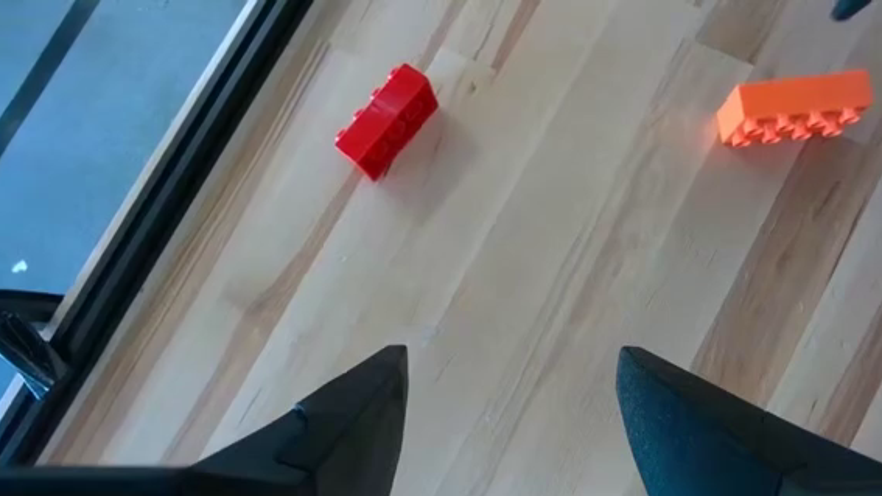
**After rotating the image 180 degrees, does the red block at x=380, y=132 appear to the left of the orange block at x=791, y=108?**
No

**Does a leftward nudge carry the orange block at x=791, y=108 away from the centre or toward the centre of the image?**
Toward the centre

